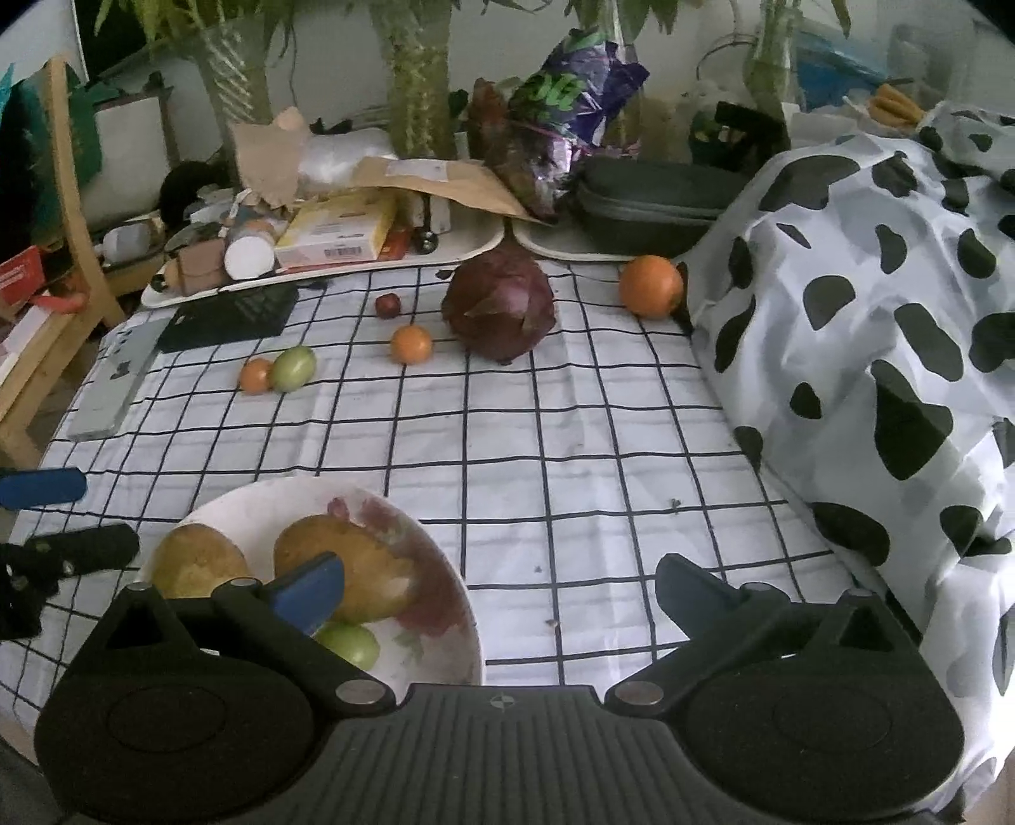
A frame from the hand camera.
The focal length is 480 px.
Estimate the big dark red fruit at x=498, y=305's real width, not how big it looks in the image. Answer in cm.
7.5cm

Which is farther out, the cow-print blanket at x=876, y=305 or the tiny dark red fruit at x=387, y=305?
the tiny dark red fruit

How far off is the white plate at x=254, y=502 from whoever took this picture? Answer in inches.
9.4in

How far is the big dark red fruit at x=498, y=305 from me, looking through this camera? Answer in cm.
29.1cm

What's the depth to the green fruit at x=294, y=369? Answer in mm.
316mm

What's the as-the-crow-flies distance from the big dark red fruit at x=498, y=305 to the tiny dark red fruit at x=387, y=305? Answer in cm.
12.3cm

